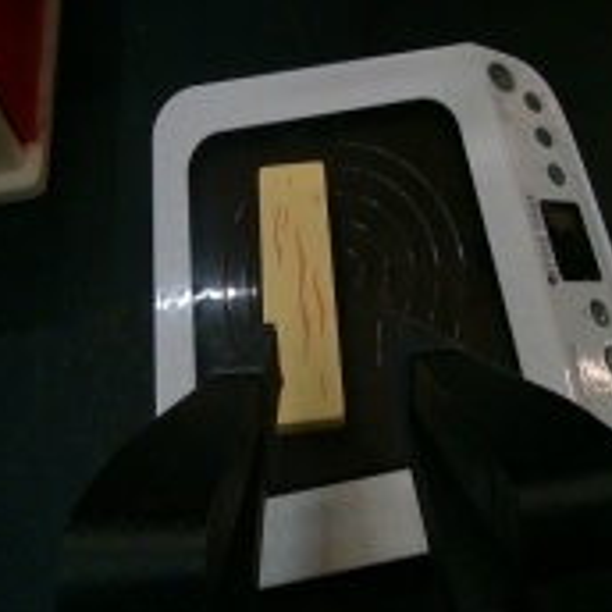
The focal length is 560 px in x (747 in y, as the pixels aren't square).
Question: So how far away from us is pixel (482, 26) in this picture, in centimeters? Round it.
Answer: about 27 cm

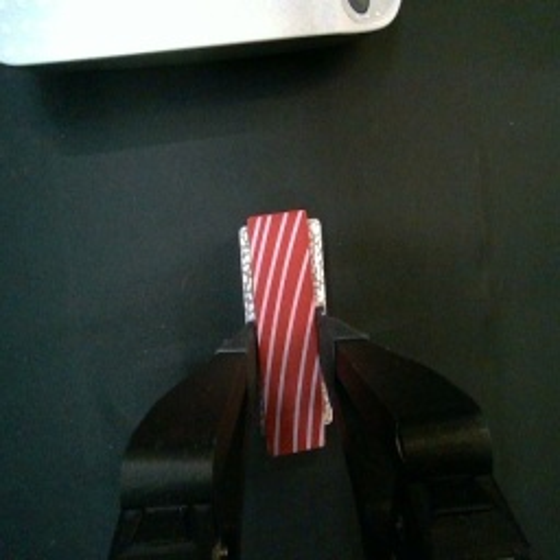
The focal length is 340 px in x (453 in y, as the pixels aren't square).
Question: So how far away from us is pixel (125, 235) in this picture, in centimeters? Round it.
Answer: about 15 cm

